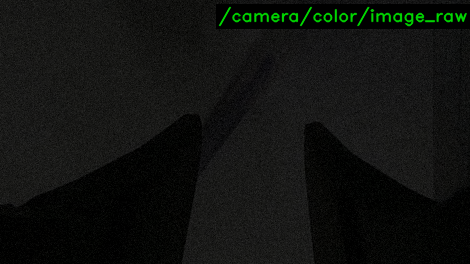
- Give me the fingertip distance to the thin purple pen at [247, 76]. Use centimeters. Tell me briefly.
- 3.5cm.
